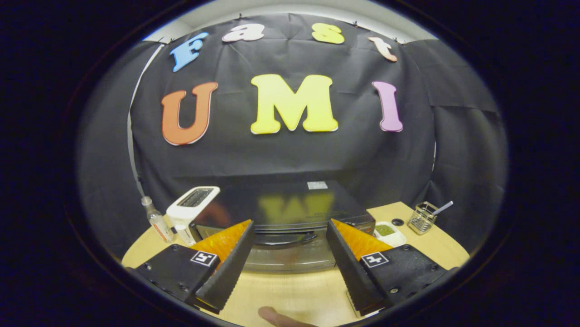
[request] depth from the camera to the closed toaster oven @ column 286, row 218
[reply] Maybe 23.2 cm.
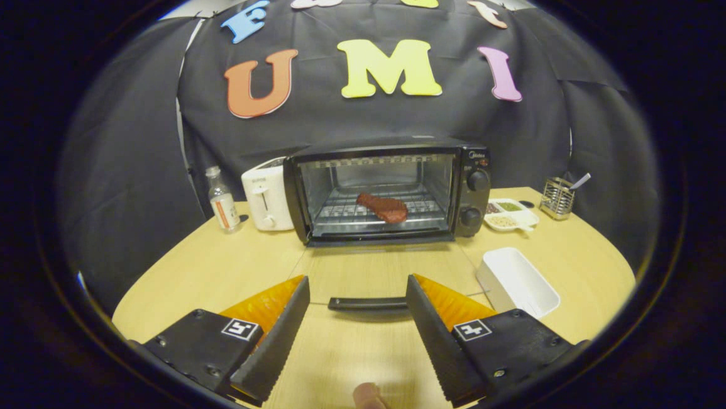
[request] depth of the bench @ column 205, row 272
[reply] Maybe 29.4 cm.
